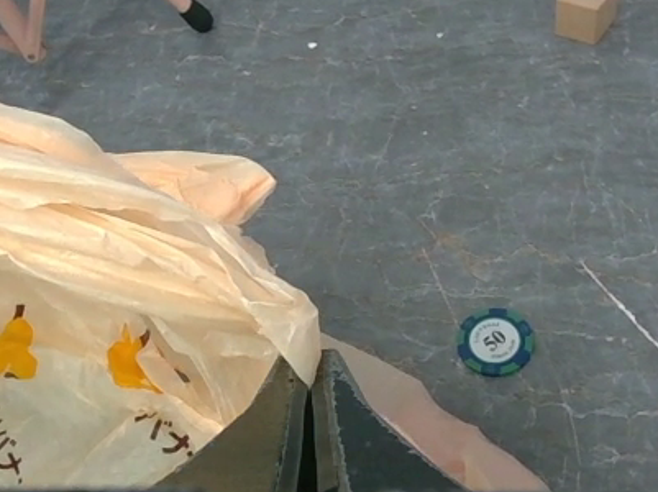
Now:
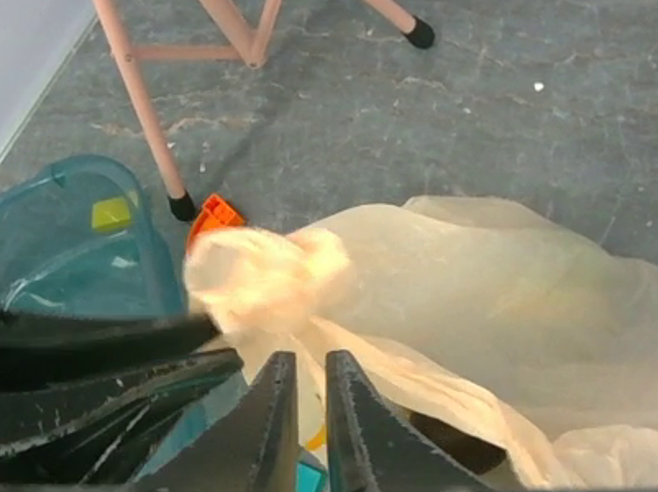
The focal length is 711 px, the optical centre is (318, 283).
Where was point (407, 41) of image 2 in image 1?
[188, 27]
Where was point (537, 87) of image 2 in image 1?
[311, 46]
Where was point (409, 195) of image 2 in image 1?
[191, 149]
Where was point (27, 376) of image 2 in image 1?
moved
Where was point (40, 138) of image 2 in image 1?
out of view
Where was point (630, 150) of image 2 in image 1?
[400, 79]
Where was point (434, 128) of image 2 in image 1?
[215, 91]
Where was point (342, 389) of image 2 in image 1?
on the gripper
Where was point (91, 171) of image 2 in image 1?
out of view
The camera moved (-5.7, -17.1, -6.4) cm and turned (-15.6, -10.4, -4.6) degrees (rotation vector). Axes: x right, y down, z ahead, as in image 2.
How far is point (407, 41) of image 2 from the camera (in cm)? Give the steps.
Same point in image 1: (188, 27)
Lens distortion: small
With the camera's turn undone = (188, 27) rotated by (15.6, 10.4, 4.6) degrees = (342, -222)
Disparity in y = -222 - 41 = -263 px
Pixels from centre = -222 - 283 = -505 px
Depth = (focal length * move down - pixels from centre * move ahead) / disparity = (711 * (-17.1) - (-505) * (-6.4)) / (-263) = (-12158.1 - 3232) / (-263) = -15390.1 / (-263) = 58.5 cm
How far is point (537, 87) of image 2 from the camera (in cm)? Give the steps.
Same point in image 1: (311, 46)
Lens distortion: small
With the camera's turn undone = (311, 46) rotated by (15.6, 10.4, 4.6) degrees = (482, -199)
Disparity in y = -199 - 87 = -286 px
Pixels from centre = -199 - 283 = -482 px
Depth = (focal length * move down - pixels from centre * move ahead) / disparity = (711 * (-17.1) - (-482) * (-6.4)) / (-286) = (-12158.1 - 3084.8) / (-286) = -15242.9 / (-286) = 53.3 cm
